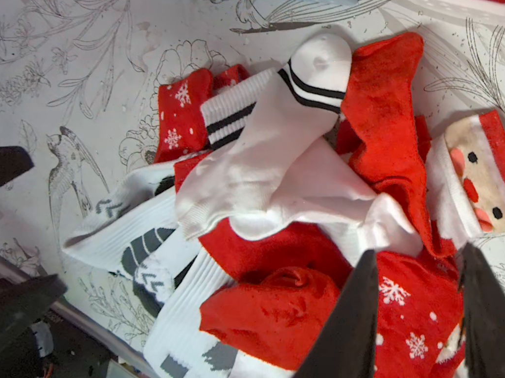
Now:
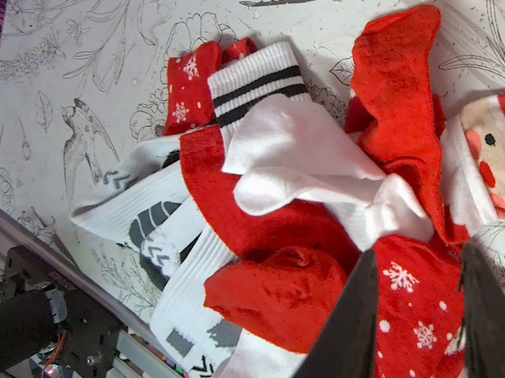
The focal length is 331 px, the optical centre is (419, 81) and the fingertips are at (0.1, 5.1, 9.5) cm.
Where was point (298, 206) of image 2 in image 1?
[293, 228]
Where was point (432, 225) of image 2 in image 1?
[421, 240]
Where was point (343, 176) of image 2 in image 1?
[336, 197]
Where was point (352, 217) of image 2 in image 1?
[344, 235]
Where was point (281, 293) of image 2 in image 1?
[279, 312]
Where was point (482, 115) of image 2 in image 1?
[465, 134]
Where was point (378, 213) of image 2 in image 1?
[369, 231]
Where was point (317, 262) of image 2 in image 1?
[313, 281]
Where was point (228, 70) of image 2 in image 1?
[221, 97]
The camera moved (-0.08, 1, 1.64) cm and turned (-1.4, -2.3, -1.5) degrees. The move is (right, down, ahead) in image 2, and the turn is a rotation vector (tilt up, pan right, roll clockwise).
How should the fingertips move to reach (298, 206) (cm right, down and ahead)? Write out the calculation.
In image 1: (293, 228)
Lens distortion: small
Corrected for the turn = (293, 228) rotated by (1.4, 2.3, 1.5) degrees = (306, 213)
Shift in x = 306 - 298 = 8 px, too small to triangulate
Estimated depth ~ 23.5 cm
Right of the camera ~ -8.6 cm
Down from the camera ~ 8.3 cm
From the fingertips = (right, down, depth) - fingertips = (-8.6, 8.3, 23.5) - (0.1, 5.1, 9.5) = (-8.7, 3.2, 14.0) cm
Between the fingers? no
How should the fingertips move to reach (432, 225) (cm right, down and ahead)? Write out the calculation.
In image 1: (421, 240)
Lens distortion: small
Corrected for the turn = (421, 240) rotated by (1.4, 2.3, 1.5) degrees = (430, 230)
Shift in y = 230 - 225 = 5 px, too small to triangulate
Estimated depth ~ 22.9 cm
Right of the camera ~ 0.9 cm
Down from the camera ~ 9.3 cm
From the fingertips = (right, down, depth) - fingertips = (0.9, 9.3, 22.9) - (0.1, 5.1, 9.5) = (0.8, 4.2, 13.4) cm
Between the fingers? no
